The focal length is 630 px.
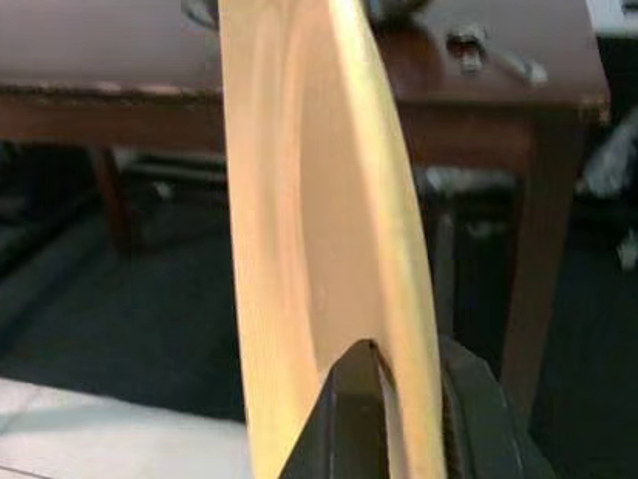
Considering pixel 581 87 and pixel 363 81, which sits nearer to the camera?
pixel 363 81

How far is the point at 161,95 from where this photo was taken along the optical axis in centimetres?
62.4

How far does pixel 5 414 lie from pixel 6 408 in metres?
0.02

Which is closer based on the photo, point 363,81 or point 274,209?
point 363,81

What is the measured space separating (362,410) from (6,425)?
4.110 ft

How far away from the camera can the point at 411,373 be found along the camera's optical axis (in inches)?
2.94

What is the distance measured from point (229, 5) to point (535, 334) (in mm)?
555

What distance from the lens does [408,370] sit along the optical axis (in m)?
0.07

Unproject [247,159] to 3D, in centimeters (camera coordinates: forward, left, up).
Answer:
(18.9, 2.1, 2.4)

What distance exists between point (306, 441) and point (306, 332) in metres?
0.09

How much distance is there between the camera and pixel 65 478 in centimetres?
103.0

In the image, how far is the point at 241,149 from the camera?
19.1 centimetres

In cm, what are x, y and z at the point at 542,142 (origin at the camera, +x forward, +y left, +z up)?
(53.3, -19.0, 8.2)

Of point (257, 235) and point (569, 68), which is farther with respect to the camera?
point (569, 68)

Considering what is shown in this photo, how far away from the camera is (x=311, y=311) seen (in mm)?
166

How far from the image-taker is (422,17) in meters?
0.75

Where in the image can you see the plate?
(314, 221)

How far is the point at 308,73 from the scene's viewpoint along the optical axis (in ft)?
0.47
